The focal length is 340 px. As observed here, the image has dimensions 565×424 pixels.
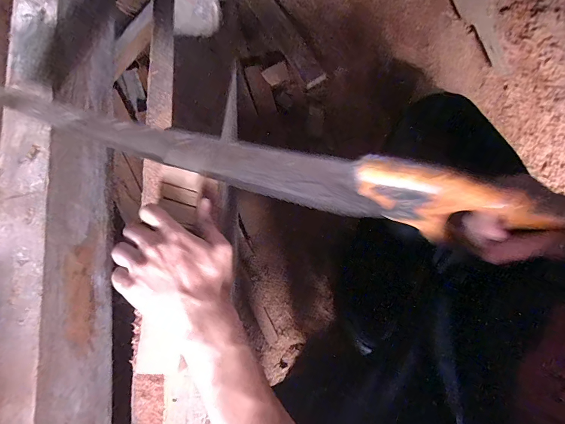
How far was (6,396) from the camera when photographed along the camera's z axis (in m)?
0.31

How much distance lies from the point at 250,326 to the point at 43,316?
1.263 ft

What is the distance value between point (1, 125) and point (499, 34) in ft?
3.52

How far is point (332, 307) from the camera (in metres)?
0.71

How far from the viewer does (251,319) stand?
663 millimetres

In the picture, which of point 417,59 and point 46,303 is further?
point 417,59

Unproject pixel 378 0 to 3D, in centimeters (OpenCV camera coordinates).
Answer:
(26.1, -57.3, 90.9)

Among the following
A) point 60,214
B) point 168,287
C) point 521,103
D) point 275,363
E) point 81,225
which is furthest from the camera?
point 521,103

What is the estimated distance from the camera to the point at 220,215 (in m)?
0.72

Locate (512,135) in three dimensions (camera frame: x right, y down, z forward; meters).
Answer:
(0.563, -0.187, 0.795)

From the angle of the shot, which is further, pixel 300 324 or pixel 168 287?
pixel 300 324

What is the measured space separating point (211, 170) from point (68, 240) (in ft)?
0.65

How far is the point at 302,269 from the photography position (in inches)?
28.76

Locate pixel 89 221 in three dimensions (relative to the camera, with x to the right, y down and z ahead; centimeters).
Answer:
(-24.5, 1.3, 44.0)

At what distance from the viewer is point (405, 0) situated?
90.6 centimetres

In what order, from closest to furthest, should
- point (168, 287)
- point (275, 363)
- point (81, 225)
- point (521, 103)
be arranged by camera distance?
1. point (168, 287)
2. point (81, 225)
3. point (275, 363)
4. point (521, 103)

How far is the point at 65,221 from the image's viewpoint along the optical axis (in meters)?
0.39

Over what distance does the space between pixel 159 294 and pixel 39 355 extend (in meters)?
0.15

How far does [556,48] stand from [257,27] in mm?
777

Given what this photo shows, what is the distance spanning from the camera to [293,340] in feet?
2.24

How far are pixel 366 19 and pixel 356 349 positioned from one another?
0.81 metres

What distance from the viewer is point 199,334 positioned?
0.892ft

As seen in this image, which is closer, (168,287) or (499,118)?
(168,287)
